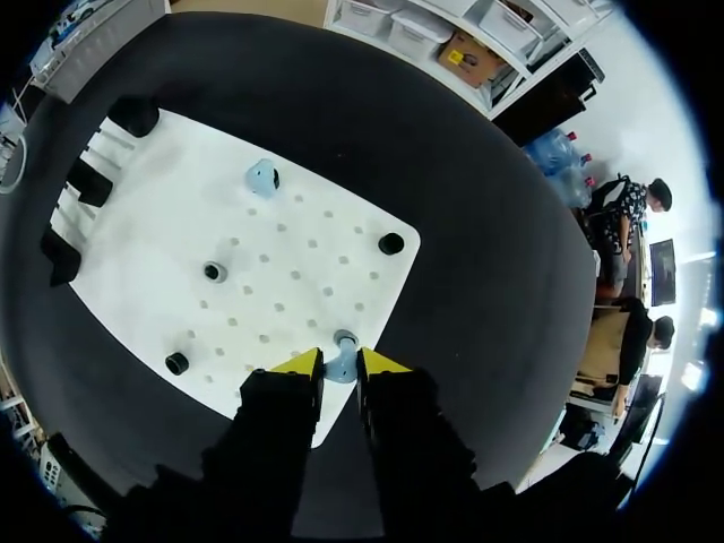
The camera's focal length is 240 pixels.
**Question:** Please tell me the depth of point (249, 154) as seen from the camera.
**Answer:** about 13 centimeters

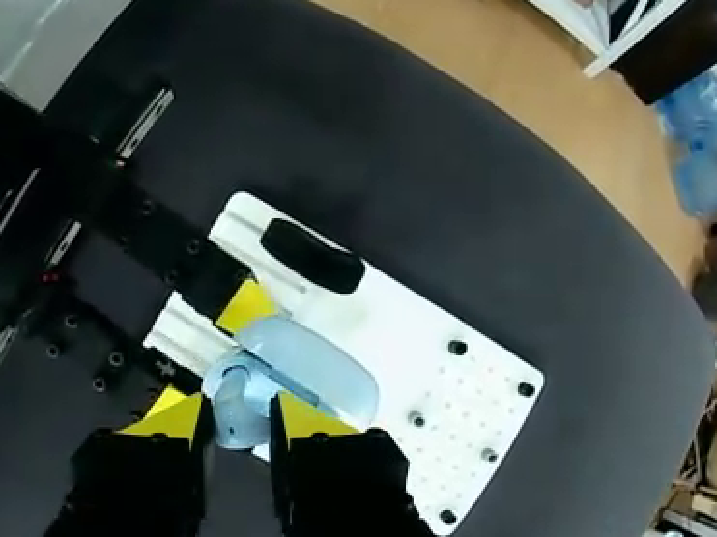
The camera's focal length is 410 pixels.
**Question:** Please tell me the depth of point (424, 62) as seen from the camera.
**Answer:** about 33 centimeters

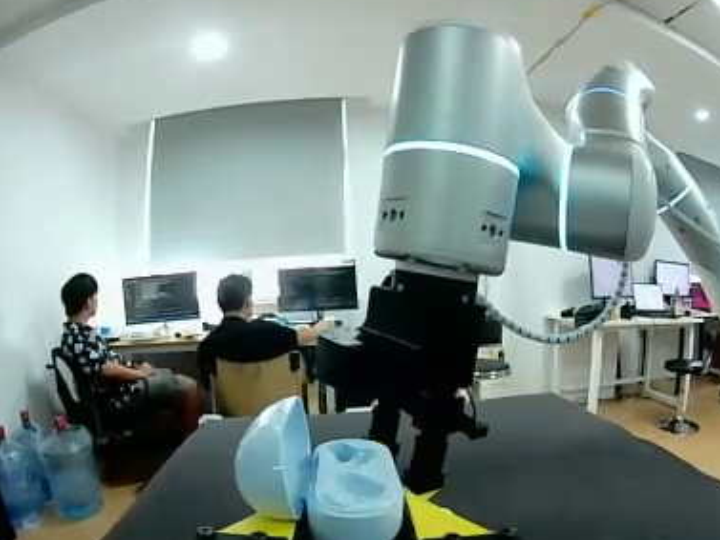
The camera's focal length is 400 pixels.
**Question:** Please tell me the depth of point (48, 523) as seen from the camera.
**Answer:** about 113 centimeters

